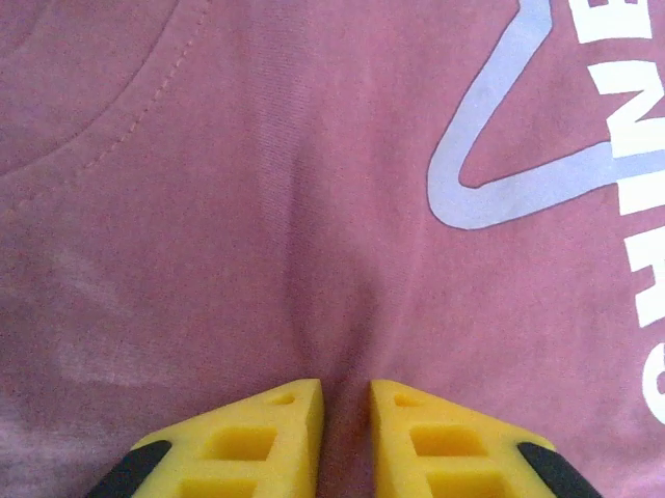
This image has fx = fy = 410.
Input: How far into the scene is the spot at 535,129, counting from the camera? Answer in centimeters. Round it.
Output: 11 centimeters from the camera.
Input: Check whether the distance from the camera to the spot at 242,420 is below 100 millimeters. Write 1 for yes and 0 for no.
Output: 1
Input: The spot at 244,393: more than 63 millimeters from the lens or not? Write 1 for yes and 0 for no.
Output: 1
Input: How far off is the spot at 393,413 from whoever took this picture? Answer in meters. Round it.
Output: The camera is 0.07 meters from the spot at 393,413.
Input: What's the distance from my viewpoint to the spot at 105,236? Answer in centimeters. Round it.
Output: I'd estimate 8 centimeters.
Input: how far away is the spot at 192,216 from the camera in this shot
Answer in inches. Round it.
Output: Close to 3 inches.
